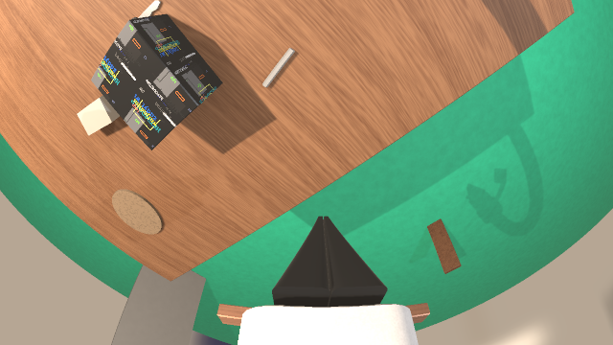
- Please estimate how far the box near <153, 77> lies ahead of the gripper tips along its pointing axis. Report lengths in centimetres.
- about 6.1 centimetres
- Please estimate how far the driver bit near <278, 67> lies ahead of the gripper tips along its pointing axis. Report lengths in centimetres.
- about 11.4 centimetres
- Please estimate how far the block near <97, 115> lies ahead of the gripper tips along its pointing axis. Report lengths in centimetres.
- about 10.2 centimetres
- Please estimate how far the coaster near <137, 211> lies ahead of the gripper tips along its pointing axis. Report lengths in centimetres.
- about 12.8 centimetres
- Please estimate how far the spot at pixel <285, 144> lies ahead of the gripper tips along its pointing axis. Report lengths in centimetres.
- about 12.3 centimetres
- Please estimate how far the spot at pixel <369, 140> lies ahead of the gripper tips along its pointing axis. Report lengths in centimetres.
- about 12.2 centimetres
